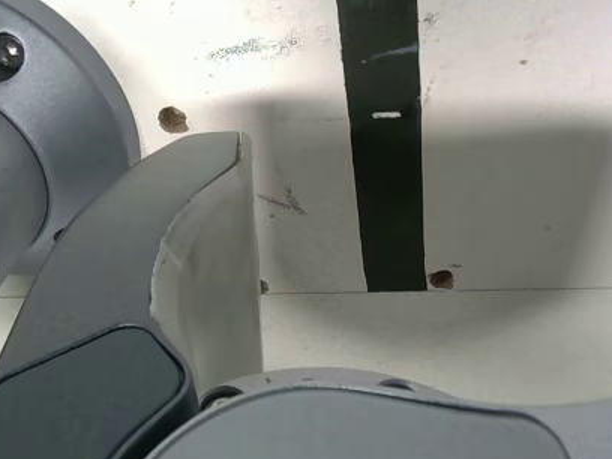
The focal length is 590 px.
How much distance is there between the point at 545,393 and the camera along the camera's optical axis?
0.237m

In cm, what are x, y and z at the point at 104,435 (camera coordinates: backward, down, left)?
(-6.2, 2.2, 2.2)

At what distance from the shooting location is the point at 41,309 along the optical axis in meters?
0.076

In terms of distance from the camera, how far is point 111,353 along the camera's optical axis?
7.0 centimetres

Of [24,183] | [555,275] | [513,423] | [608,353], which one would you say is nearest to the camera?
[513,423]

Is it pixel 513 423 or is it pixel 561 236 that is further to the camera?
pixel 561 236

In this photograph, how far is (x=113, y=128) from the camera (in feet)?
0.538

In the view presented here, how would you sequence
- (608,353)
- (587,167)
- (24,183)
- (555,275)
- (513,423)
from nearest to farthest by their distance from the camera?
1. (513,423)
2. (24,183)
3. (587,167)
4. (555,275)
5. (608,353)

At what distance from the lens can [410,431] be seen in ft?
0.192

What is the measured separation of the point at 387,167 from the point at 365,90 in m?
0.026

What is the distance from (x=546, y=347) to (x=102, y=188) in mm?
164

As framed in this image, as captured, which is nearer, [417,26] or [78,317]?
[78,317]

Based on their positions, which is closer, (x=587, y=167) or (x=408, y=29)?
(x=408, y=29)

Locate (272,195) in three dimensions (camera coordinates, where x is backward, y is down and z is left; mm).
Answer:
(-187, -11, 11)

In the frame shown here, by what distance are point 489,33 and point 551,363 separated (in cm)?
13.0

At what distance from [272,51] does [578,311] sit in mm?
136

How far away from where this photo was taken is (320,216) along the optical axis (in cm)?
19.1

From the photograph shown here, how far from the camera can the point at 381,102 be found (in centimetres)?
16.5

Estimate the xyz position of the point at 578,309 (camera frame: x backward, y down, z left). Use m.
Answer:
(-0.209, 0.027, -0.091)

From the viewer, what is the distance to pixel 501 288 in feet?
0.674

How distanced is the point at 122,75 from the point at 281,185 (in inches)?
2.31

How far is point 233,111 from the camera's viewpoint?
16.9 centimetres

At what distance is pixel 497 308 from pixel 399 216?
0.052 meters
